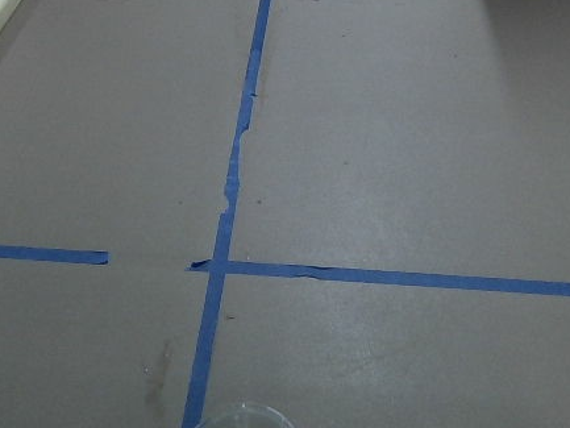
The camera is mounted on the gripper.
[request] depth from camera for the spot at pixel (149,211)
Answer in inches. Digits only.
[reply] 16.4
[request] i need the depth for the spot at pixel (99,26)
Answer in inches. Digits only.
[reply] 22.1
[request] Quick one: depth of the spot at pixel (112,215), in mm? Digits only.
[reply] 413
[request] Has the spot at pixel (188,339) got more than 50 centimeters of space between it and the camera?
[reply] no
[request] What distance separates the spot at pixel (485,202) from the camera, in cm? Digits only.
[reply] 43.0
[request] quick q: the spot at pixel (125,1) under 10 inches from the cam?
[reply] no
